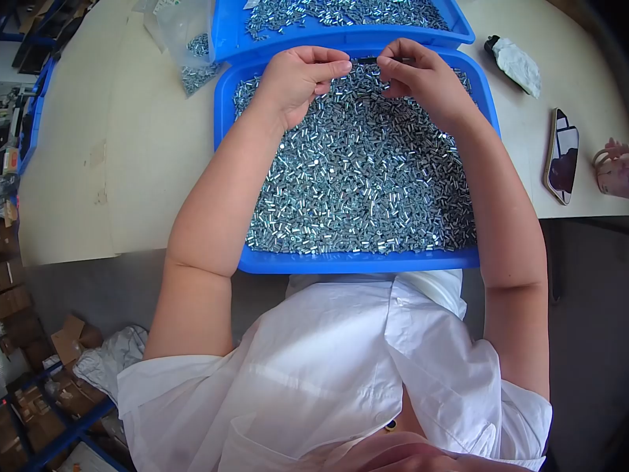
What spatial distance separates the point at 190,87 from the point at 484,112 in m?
0.44

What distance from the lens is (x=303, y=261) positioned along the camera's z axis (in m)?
0.32

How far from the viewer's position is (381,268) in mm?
303

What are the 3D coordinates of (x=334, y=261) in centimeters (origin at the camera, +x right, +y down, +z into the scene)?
(2.6, 3.2, 31.1)

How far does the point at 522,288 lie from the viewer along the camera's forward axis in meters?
0.18

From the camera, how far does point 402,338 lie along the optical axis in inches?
8.61

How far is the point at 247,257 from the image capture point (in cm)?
32.2

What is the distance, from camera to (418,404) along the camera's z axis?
0.456 ft

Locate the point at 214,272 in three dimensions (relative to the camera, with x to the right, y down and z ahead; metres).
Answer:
(-0.113, 0.040, 0.256)

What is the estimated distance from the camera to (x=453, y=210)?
0.898 ft

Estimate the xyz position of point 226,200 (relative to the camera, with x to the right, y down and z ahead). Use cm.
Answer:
(-8.9, -3.7, 23.5)

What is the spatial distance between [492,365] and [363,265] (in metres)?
0.20

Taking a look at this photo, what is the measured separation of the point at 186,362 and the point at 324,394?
0.369 feet

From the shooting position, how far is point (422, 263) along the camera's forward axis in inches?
11.48

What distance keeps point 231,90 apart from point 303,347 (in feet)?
1.10

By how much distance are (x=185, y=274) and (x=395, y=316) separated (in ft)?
0.76

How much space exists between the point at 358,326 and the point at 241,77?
0.35 meters

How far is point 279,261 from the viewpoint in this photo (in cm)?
32.1
